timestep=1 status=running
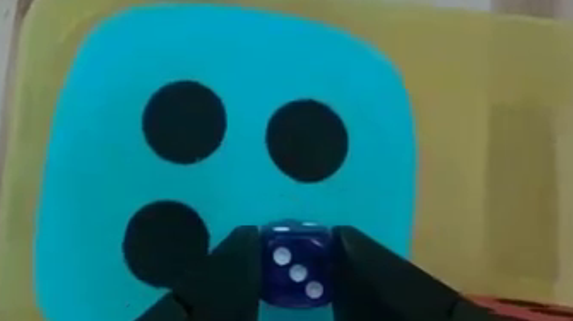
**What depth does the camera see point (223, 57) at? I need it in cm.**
11.6 centimetres.

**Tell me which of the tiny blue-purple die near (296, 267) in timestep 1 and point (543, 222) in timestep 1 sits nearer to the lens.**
The tiny blue-purple die near (296, 267) in timestep 1.

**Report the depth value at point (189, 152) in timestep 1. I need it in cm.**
11.2 centimetres.

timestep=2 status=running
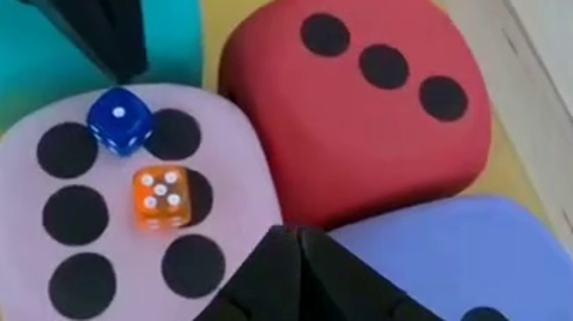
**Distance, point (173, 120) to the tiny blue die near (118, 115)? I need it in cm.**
2.0 centimetres.

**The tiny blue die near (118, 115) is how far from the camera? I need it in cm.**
14.8 centimetres.

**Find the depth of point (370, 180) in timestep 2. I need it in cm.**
17.1 centimetres.

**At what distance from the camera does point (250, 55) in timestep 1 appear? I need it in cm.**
11.7 centimetres.

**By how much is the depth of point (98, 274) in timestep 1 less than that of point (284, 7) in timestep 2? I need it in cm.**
8.0 centimetres.

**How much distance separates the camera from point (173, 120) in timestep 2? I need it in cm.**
16.3 centimetres.

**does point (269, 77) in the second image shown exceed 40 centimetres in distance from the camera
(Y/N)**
N.

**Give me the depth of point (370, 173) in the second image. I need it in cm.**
17.2 centimetres.

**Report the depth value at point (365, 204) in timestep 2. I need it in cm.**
17.4 centimetres.

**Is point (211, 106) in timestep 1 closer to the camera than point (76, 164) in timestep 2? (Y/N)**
Y.

